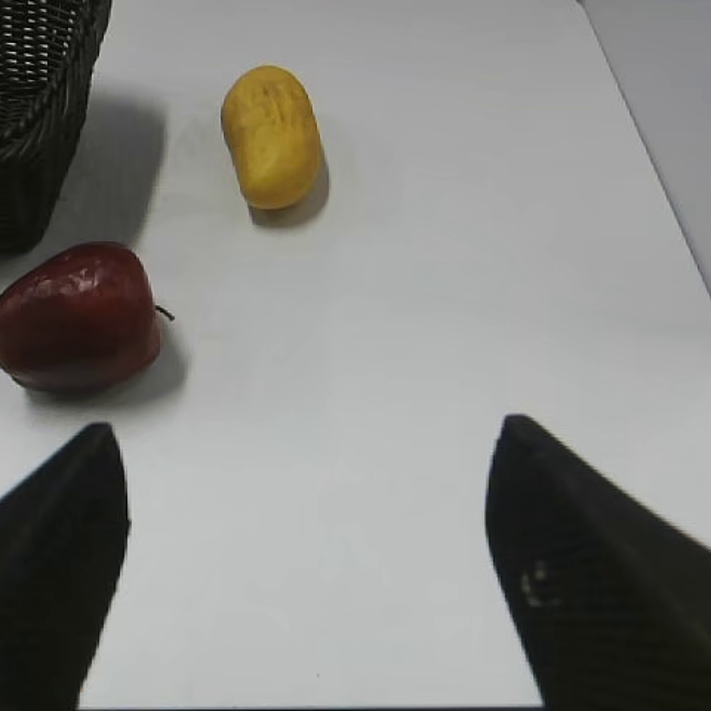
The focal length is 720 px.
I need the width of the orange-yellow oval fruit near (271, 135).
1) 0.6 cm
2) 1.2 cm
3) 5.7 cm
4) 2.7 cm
3

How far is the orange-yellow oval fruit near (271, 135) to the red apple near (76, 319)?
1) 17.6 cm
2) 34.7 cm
1

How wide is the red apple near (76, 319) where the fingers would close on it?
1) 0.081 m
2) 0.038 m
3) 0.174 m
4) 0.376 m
1

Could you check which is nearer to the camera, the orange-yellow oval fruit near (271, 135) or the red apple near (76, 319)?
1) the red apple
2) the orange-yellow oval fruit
1

